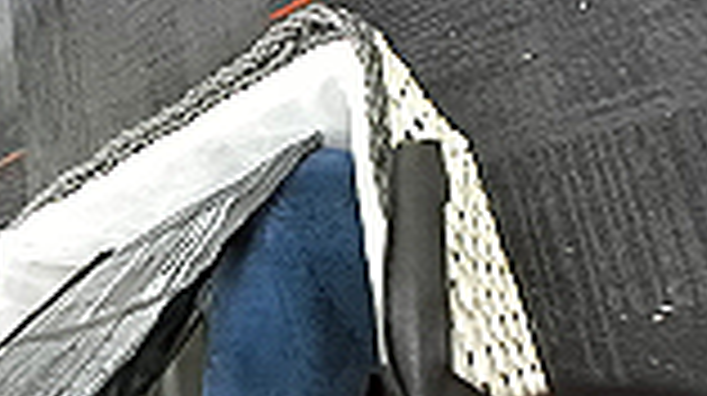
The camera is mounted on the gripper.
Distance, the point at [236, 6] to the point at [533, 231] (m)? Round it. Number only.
0.46
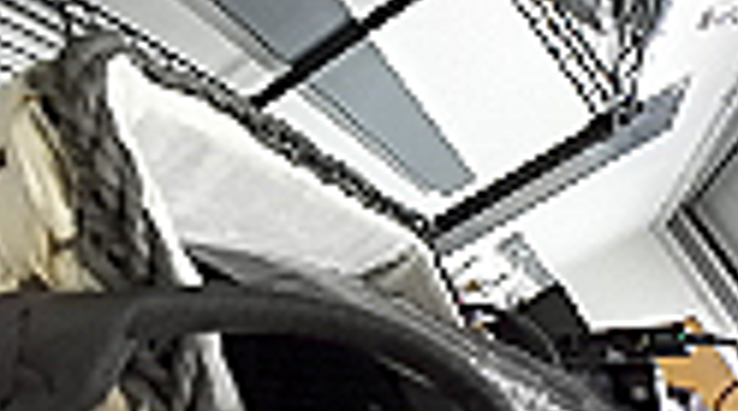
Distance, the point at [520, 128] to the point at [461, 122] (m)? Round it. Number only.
0.25
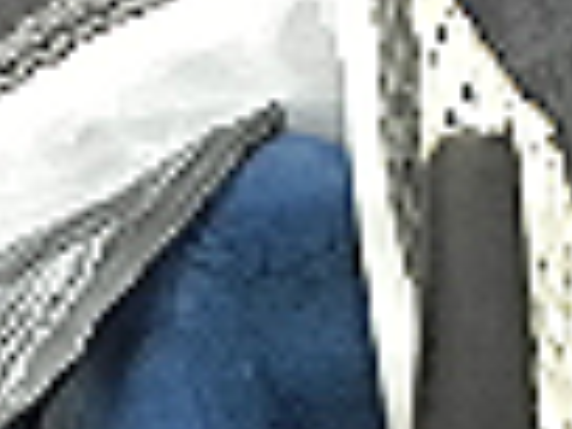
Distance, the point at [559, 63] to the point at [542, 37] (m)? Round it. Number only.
0.03
